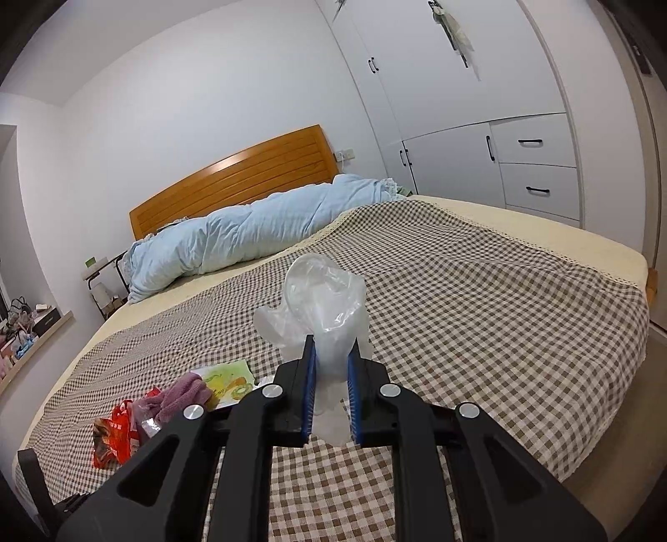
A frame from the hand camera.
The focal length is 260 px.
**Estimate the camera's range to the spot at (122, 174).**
60.9 inches.

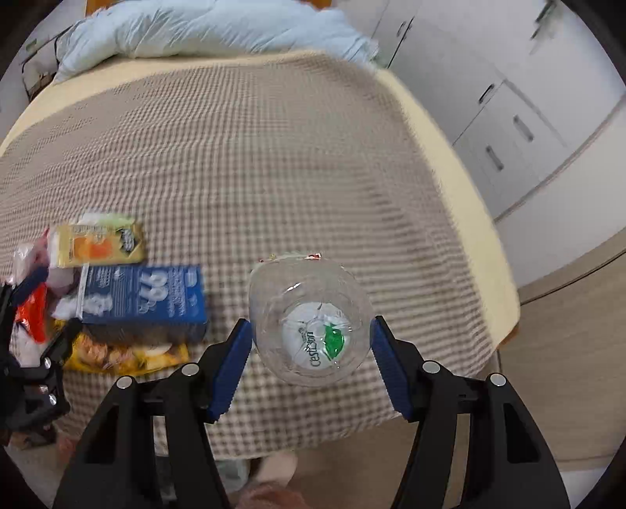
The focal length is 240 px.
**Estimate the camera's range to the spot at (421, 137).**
19.8 inches.

